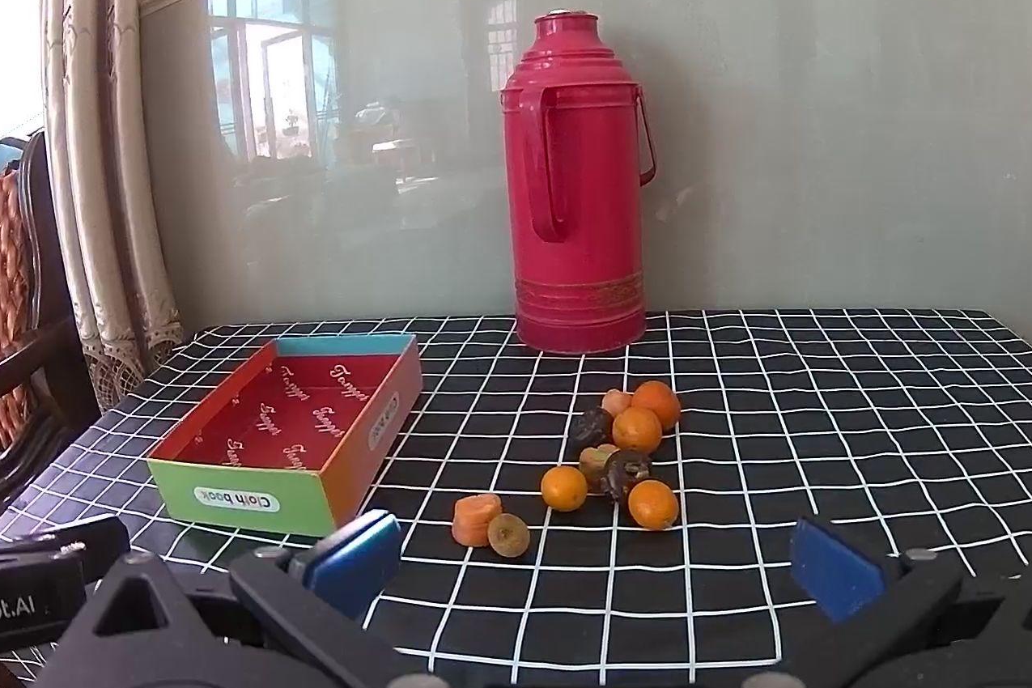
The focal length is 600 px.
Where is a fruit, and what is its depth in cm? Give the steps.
Position in the image: (651, 503)
Edge pixels: (634, 487), (671, 523)
Size in pixels = sqrt((671 - 634)^2 + (523 - 487)^2) = 52 px
True size ≈ 3.3 cm
Distance from the camera = focal length * true size / size in pixels = 600 * 3.3 / 52 = 38.1 cm
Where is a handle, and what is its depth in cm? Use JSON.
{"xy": [533, 105], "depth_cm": 50.2}
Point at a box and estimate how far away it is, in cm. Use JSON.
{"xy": [286, 448], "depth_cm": 47.0}
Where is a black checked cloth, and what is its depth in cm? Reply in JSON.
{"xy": [925, 426], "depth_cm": 46.6}
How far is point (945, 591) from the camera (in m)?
0.07
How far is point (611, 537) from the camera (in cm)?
37.4
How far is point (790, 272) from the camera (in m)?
0.73
